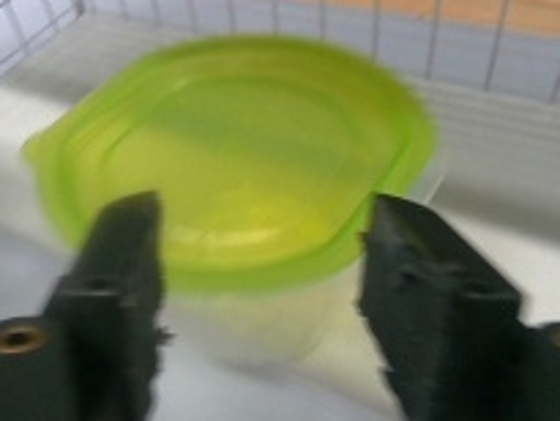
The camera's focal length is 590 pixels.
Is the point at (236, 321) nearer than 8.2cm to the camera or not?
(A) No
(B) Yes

A

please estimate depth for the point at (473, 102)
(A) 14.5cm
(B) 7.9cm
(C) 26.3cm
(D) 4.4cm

C

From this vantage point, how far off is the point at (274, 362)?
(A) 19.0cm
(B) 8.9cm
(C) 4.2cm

A

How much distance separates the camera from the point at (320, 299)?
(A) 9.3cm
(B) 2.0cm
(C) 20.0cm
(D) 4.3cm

C

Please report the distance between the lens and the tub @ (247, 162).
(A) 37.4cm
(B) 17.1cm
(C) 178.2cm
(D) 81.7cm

B

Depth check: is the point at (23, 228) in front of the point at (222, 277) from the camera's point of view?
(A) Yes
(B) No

B

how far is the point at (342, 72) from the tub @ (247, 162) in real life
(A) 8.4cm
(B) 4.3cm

B

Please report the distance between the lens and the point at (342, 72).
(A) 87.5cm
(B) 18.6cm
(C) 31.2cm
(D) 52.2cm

B

